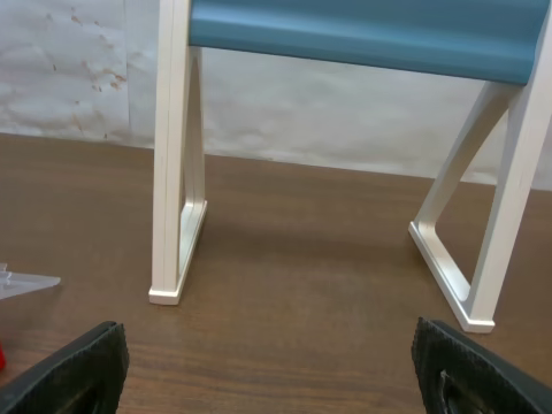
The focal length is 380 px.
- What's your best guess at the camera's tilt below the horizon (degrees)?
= 30
